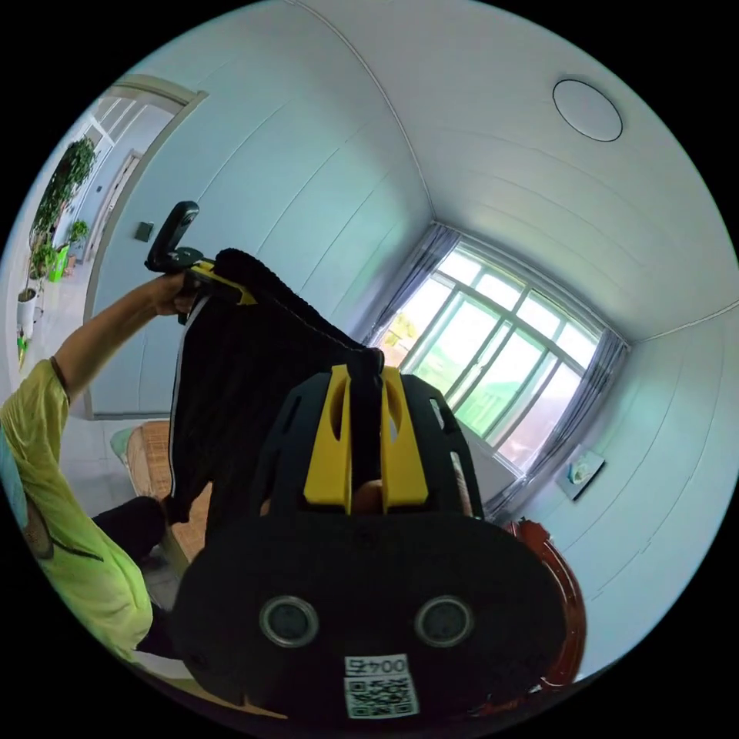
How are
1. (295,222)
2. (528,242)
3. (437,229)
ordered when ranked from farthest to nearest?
(437,229) → (528,242) → (295,222)

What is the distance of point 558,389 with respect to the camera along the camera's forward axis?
76.97 inches

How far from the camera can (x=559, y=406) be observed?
1.925 metres

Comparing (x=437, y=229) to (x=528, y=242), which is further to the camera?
(x=437, y=229)

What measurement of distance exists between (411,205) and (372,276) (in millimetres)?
1002

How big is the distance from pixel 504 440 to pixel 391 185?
3003 mm

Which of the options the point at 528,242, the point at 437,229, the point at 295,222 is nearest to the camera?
the point at 295,222

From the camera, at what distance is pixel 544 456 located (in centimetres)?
186.7

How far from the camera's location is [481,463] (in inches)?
86.28

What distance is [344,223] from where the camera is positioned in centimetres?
159.4

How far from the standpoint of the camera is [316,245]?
154.5 centimetres

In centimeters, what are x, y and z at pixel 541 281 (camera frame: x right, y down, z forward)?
(213.4, -119.0, 203.5)

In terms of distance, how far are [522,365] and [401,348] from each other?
1.543 m

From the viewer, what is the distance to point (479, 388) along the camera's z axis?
2.371 meters

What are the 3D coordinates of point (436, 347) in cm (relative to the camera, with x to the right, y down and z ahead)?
(84.5, -37.4, 266.1)

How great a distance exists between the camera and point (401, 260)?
2.560 m

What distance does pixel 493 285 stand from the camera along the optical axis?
237.7 centimetres

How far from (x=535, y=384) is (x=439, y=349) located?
4.135ft

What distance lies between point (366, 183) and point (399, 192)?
520mm

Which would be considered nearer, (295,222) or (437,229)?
(295,222)

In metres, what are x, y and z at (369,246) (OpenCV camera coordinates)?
(-0.015, -1.344, 2.002)

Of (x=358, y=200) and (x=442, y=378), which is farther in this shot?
(x=442, y=378)

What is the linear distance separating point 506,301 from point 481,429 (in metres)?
1.615
